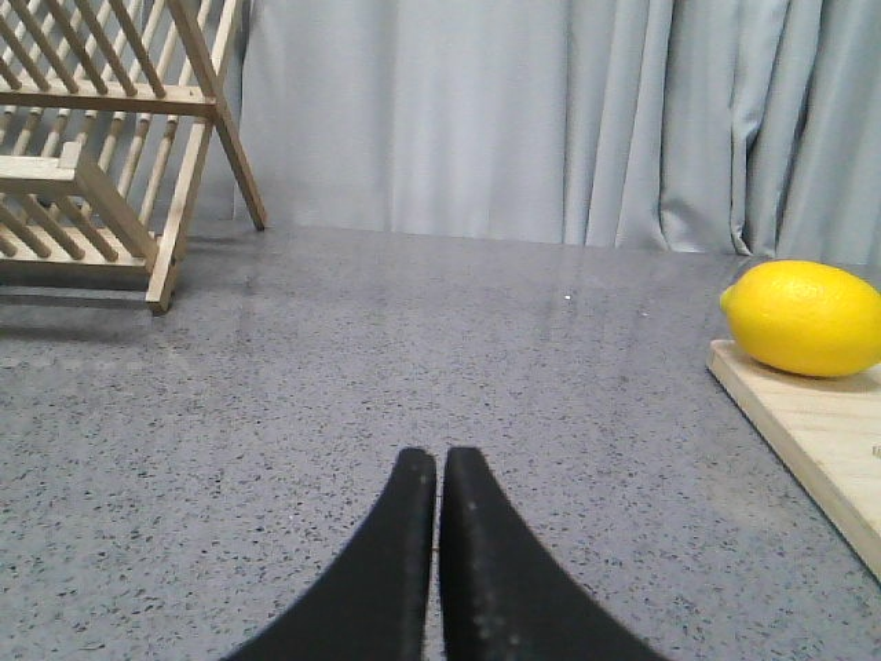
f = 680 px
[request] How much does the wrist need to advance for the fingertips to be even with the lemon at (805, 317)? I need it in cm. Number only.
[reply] 24.2
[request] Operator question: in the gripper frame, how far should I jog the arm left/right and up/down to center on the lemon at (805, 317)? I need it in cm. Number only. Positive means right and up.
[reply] (20.0, -6.4)
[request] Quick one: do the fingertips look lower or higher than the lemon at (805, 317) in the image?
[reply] lower
